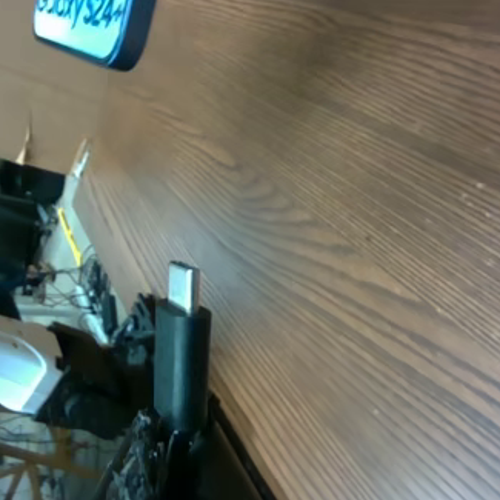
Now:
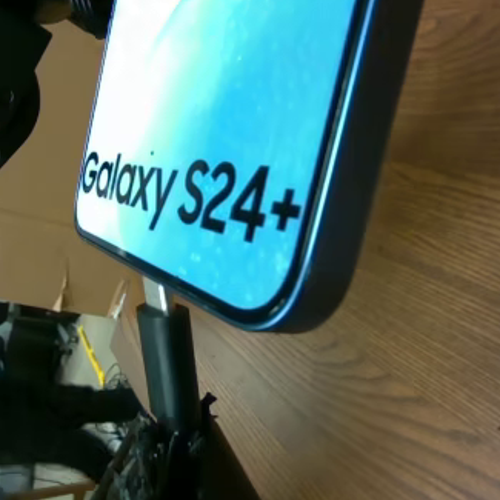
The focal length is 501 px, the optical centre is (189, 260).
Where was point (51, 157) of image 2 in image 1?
[13, 1]
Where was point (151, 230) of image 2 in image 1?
moved
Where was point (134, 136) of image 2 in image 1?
out of view
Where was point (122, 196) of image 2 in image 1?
moved
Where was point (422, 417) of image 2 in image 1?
[313, 236]
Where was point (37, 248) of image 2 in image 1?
[0, 98]
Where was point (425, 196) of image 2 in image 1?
[346, 38]
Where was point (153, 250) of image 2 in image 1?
moved
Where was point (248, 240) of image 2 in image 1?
moved
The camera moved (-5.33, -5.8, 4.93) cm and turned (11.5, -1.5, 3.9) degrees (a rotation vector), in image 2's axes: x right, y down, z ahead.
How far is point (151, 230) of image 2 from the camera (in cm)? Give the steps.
Match in image 1: it moved, so can't triangulate
Estimated depth ~ 7.9 cm
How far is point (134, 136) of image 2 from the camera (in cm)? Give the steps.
Match in image 1: out of view, so can't triangulate
Estimated depth ~ 8.9 cm
